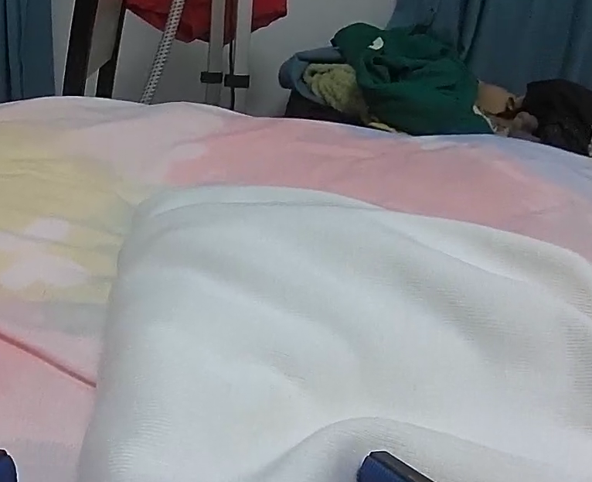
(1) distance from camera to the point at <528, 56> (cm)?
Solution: 181.5 centimetres
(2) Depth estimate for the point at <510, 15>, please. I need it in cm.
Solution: 175.1 centimetres
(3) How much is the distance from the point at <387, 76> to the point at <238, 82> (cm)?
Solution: 41.1 centimetres
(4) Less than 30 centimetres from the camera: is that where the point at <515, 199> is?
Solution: no
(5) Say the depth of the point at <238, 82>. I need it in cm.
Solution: 127.2 centimetres
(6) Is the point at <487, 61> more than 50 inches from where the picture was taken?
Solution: yes
